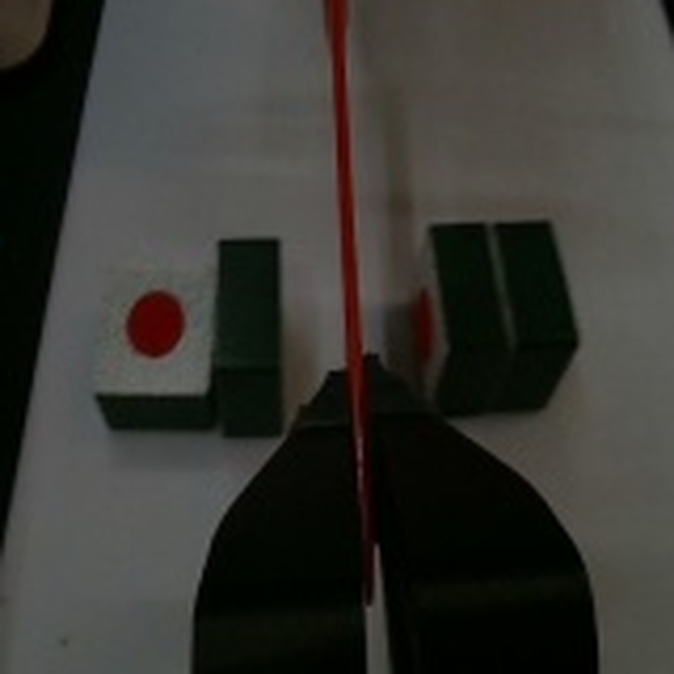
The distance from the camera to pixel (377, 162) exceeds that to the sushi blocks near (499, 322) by 71mm.
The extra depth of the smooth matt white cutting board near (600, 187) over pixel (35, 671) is 80mm.
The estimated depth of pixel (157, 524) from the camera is 208mm.
